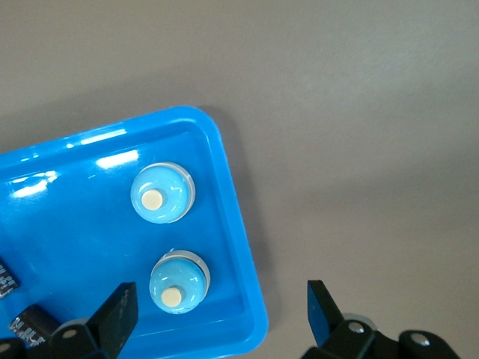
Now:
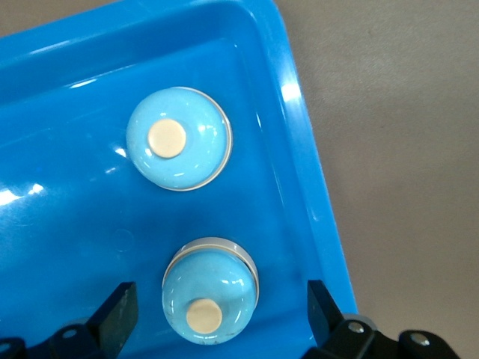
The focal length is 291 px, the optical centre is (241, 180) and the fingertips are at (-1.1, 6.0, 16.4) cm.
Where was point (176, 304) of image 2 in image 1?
[156, 290]
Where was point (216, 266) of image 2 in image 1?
[180, 269]
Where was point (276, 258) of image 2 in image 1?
[221, 263]
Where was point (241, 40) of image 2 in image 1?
[199, 135]
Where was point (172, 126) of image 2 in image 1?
[154, 193]
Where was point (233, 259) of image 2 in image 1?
[191, 265]
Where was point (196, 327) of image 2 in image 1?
[167, 303]
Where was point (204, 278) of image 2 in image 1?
[173, 275]
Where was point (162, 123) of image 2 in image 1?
[148, 192]
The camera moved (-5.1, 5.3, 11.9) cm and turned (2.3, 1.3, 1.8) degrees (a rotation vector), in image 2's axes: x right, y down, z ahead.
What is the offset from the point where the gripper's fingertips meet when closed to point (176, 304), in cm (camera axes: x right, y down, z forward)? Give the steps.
Same point in image 1: (156, 290)
Lens distortion: small
With the camera's turn undone = (156, 290) rotated by (-2.3, -1.3, -1.8) degrees = (151, 307)
Disparity in x = 151 - 176 = -25 px
Pixels from centre = 151 - 241 = -90 px
Depth = (focal length * move right - pixels from centre * move ahead) / disparity = (291 * (-5.1) - (-90) * 11.9) / (-25) = (-1484.1 - (-1071)) / (-25) = -413.1 / (-25) = 16.5 cm
Right of the camera = (x - centre x) * depth / focal length = (176 - 241) * 16.5 / 291 = -3.7 cm
Down from the camera = (y - centre y) * depth / focal length = (304 - 180) * 16.5 / 291 = 7.0 cm
From the fingertips = (right, down, depth) - fingertips = (-3.7, 7.0, 16.5) - (-1.1, 6.0, 16.4) = (-2.6, 1.0, 0.1) cm
Would closing now pinch that exact spot? maybe
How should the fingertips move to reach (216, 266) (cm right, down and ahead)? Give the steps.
Same point in image 1: (180, 269)
Lens distortion: small
With the camera's turn undone = (180, 269) rotated by (-2.3, -1.3, -1.8) degrees = (175, 284)
Disparity in x = 175 - 216 = -41 px
Pixels from centre = 175 - 241 = -66 px
Depth = (focal length * move right - pixels from centre * move ahead) / disparity = (291 * (-5.1) - (-66) * 11.9) / (-41) = (-1484.1 - (-785.4)) / (-41) = -698.7 / (-41) = 17.0 cm
Right of the camera = (x - centre x) * depth / focal length = (216 - 241) * 17.0 / 291 = -1.5 cm
Down from the camera = (y - centre y) * depth / focal length = (266 - 180) * 17.0 / 291 = 5.0 cm
From the fingertips = (right, down, depth) - fingertips = (-1.5, 5.0, 17.0) - (-1.1, 6.0, 16.4) = (-0.4, -1.0, 0.6) cm
Would closing now pinch that exact spot? maybe
